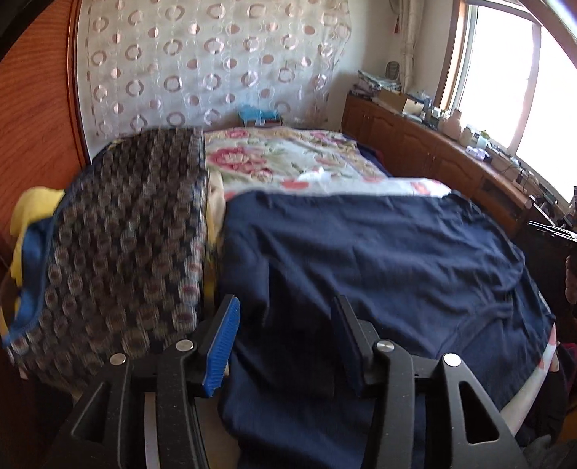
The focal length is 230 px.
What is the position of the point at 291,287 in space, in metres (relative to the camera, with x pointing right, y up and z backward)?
(0.003, -0.046, -0.202)

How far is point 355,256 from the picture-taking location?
254mm

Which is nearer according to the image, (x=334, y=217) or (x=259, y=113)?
(x=334, y=217)

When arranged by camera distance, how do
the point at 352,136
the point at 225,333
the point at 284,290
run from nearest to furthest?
the point at 225,333, the point at 284,290, the point at 352,136

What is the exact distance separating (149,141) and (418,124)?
1799mm

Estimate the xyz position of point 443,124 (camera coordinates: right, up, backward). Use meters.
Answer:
(1.219, 0.881, -1.406)

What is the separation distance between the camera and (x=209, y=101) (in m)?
1.657

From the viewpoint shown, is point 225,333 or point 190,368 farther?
point 225,333

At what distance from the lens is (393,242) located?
29.6 centimetres

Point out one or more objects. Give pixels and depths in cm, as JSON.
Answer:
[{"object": "dark patterned cushion", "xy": [123, 250], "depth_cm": 15.4}, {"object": "navy blue garment", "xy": [386, 262], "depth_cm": 25.7}]

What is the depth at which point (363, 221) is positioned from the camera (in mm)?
322

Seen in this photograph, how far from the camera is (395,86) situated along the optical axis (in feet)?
5.445

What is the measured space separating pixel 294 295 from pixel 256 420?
109 millimetres

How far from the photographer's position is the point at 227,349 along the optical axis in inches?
3.52

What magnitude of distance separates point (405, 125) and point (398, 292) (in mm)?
1719

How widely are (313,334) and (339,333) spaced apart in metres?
0.090

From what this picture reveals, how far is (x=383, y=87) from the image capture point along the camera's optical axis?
1611mm

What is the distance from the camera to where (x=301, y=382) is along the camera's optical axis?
0.151m
